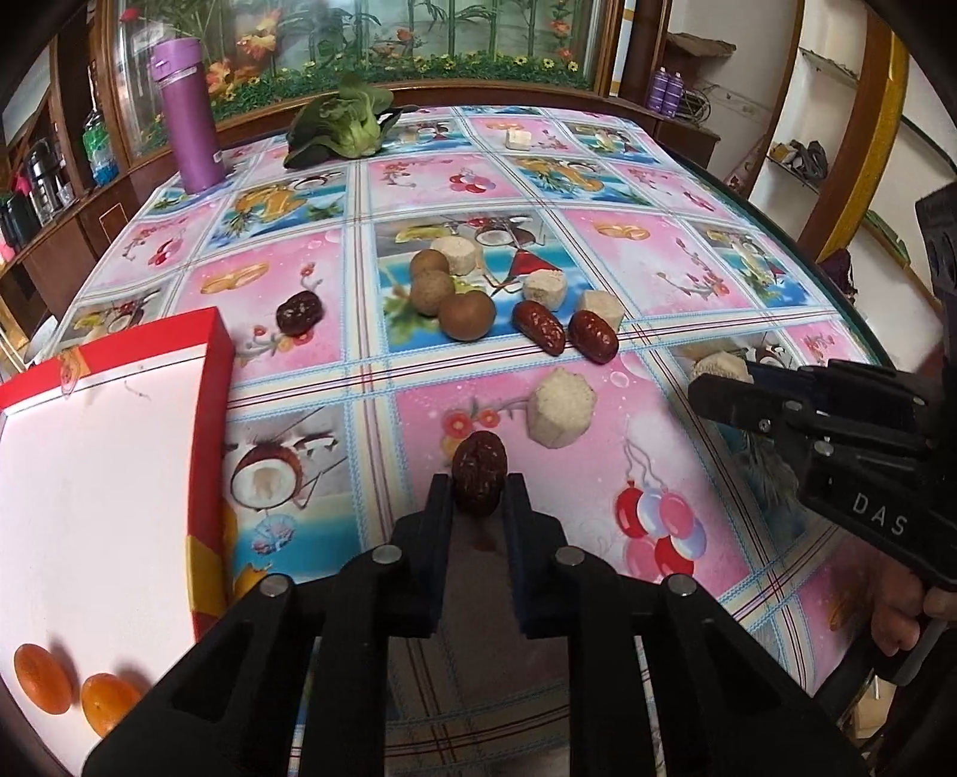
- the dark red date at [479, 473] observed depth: 0.12 m
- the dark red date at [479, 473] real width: 0.02 m
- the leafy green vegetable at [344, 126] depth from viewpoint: 0.29 m
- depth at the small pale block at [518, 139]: 0.35 m
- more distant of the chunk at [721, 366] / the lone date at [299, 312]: The lone date
